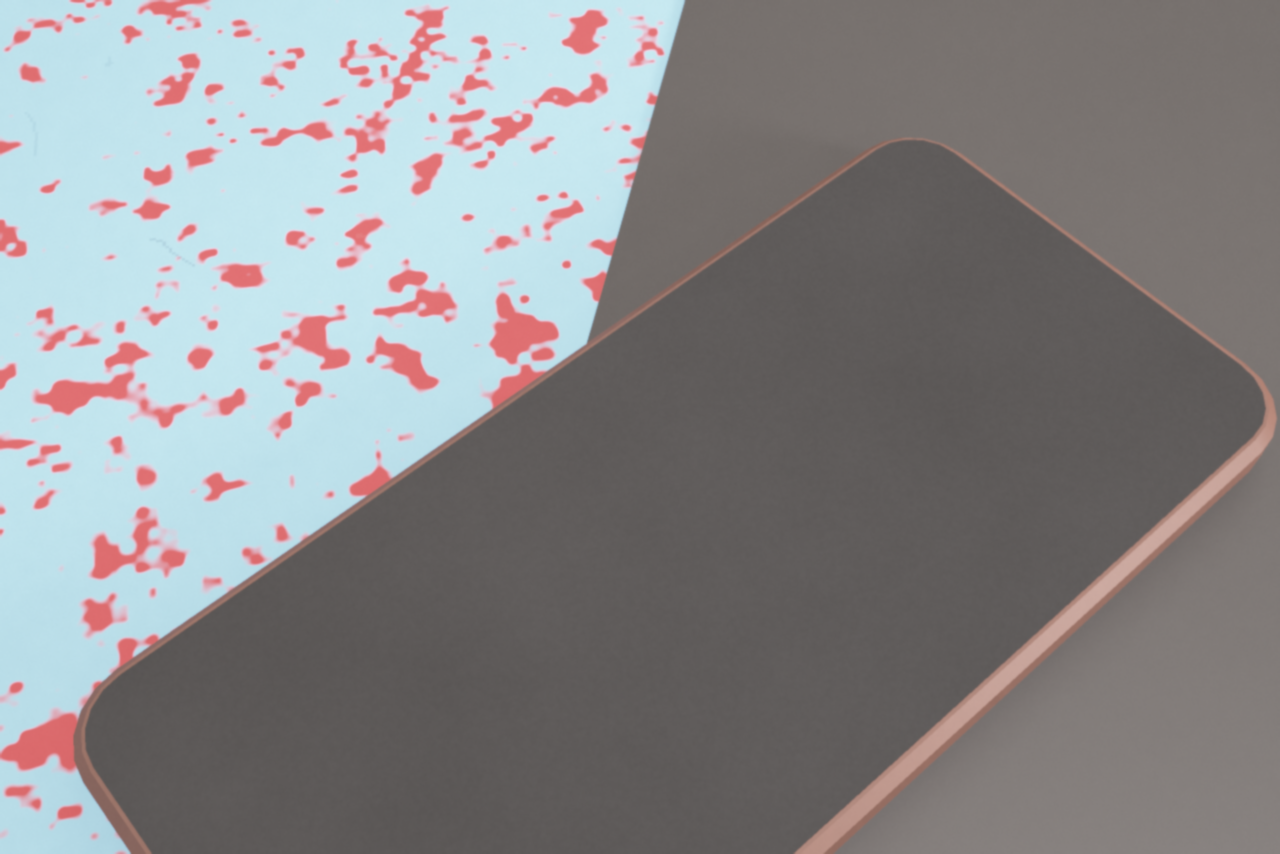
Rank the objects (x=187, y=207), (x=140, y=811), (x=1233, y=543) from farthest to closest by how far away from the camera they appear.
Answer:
(x=187, y=207)
(x=1233, y=543)
(x=140, y=811)

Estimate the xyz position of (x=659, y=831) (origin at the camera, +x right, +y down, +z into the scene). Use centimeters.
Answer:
(0.2, 4.7, 17.1)

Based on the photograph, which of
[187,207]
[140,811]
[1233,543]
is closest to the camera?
[140,811]

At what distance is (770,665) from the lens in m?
0.18

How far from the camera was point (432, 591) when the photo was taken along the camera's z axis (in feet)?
0.62

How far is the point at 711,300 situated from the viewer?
0.21m

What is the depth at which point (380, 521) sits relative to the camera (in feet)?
0.64

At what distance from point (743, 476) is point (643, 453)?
0.046ft

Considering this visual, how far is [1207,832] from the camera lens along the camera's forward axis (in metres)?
0.18

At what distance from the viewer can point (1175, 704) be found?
0.19m

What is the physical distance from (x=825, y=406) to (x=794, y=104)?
67 millimetres

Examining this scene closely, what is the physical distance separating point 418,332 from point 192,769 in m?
0.07

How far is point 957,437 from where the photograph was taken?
0.20 metres

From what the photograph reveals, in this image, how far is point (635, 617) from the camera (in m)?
0.19

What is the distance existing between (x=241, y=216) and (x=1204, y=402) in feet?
0.49

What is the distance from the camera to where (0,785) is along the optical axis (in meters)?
0.18

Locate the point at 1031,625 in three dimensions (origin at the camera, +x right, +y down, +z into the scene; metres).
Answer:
(0.049, 0.025, 0.185)

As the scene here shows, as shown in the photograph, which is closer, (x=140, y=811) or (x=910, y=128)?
(x=140, y=811)

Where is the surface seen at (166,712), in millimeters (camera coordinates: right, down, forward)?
(-58, 35, 180)

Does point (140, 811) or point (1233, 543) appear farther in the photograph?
point (1233, 543)

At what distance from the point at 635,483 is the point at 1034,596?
0.177 ft

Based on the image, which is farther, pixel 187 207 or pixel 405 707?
pixel 187 207
